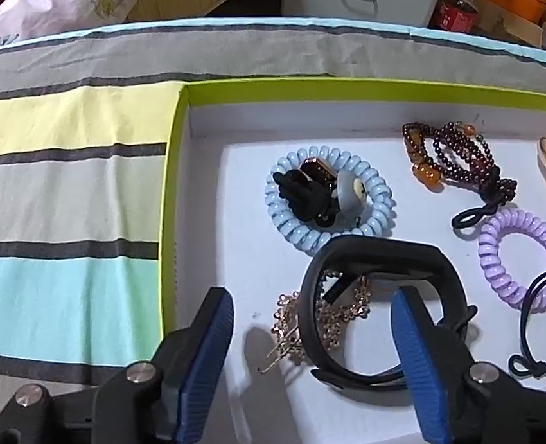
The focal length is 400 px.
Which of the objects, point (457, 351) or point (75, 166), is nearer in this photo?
point (457, 351)

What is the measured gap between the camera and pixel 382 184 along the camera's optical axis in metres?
0.165

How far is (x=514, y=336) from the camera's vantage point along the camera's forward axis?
0.142m

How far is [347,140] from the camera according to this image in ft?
0.612

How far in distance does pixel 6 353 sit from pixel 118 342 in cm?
5.2

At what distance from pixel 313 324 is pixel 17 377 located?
117mm

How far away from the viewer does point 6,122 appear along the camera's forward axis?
18.3 cm

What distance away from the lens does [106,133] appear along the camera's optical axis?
0.597 feet

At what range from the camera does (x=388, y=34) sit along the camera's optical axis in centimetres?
23.9

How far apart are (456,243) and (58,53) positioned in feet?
0.841

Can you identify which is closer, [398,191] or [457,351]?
[457,351]

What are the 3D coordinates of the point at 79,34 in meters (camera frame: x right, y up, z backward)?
(-0.135, 0.123, -0.224)

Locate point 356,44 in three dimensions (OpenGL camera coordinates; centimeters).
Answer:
(5.2, 11.3, -23.0)

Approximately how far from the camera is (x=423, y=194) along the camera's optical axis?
17.4 cm

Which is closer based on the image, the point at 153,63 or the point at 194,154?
the point at 194,154

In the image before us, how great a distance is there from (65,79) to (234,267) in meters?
0.156

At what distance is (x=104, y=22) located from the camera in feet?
1.354

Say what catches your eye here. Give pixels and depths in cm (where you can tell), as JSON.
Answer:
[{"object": "striped cloth", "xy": [15, 202], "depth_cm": 15.9}, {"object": "gold chain", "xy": [291, 321]}, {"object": "purple coil tie", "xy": [525, 226]}, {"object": "light blue coil tie", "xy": [374, 209]}, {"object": "black band", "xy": [374, 260]}]
